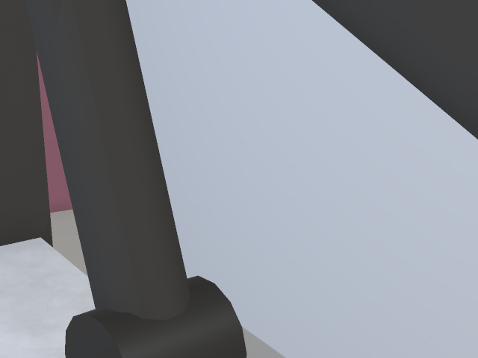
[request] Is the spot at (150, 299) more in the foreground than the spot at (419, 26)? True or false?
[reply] False.
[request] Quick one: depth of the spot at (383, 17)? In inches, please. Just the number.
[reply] 12.5
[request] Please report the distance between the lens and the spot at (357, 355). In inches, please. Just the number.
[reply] 31.1
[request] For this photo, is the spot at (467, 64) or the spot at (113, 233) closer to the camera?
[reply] spot at (467, 64)
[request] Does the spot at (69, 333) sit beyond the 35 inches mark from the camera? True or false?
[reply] False.
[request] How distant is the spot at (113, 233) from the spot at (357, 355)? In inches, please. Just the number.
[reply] 12.9
